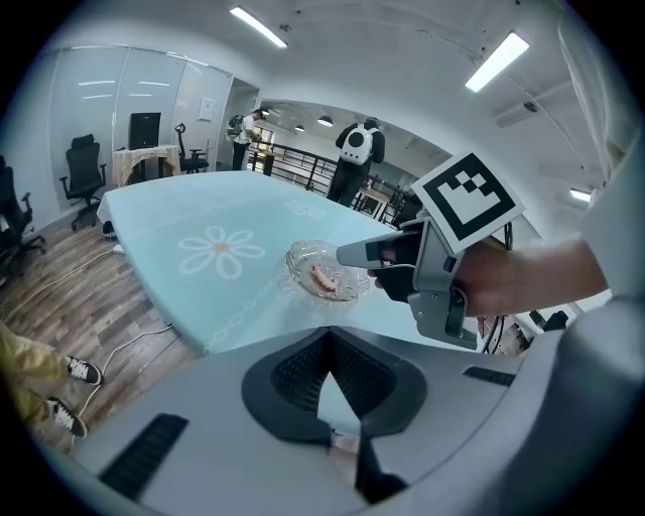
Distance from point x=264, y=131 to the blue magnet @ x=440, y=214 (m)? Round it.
Can't see any blue magnet.
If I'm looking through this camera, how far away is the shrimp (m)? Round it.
0.25 metres.
